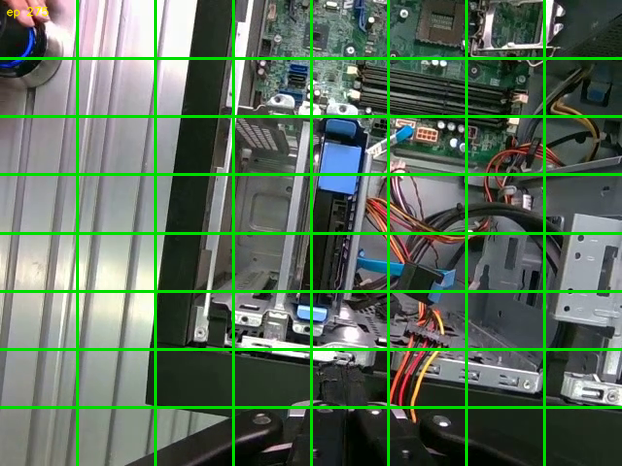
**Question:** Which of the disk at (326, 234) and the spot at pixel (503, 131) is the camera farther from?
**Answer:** spot at pixel (503, 131)

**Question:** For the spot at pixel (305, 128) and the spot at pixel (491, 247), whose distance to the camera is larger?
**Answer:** spot at pixel (491, 247)

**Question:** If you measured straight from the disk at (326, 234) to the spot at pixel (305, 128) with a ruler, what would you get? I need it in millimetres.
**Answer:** 61

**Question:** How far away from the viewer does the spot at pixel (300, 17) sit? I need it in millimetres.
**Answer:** 349

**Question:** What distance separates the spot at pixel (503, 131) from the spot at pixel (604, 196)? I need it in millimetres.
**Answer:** 139

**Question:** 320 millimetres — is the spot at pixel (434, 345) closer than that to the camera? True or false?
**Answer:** True.

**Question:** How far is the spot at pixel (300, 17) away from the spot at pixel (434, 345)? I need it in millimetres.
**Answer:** 306

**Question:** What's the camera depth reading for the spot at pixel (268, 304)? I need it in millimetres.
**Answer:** 240

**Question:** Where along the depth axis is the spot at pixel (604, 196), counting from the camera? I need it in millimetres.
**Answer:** 238

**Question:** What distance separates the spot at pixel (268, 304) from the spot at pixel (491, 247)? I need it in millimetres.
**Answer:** 197

